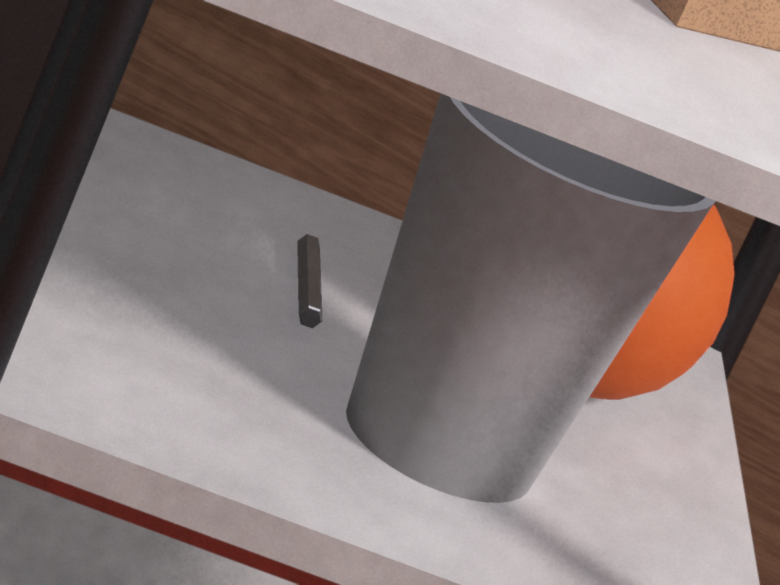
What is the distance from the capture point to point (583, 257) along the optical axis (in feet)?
3.090

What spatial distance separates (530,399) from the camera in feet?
3.173

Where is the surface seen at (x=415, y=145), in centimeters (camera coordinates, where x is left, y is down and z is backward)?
(-2.7, -15.7, -368.8)

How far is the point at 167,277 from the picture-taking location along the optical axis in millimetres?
1038

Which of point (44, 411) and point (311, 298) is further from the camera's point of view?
point (311, 298)

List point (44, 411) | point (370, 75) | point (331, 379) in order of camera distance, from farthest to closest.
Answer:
point (370, 75) > point (331, 379) > point (44, 411)

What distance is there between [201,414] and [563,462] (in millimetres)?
125

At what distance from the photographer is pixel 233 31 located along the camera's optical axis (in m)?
3.732

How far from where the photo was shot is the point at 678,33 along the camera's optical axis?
96.2 centimetres

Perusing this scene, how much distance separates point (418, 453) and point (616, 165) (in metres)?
0.104

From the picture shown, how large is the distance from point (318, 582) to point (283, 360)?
2675 millimetres

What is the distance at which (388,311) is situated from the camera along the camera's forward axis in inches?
38.49

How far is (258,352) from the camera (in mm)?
1016

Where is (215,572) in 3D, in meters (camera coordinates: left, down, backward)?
(0.060, 0.096, -1.192)

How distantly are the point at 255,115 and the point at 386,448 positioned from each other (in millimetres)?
2778

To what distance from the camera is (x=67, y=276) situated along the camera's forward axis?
1.010 metres

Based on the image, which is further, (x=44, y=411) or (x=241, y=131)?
(x=241, y=131)
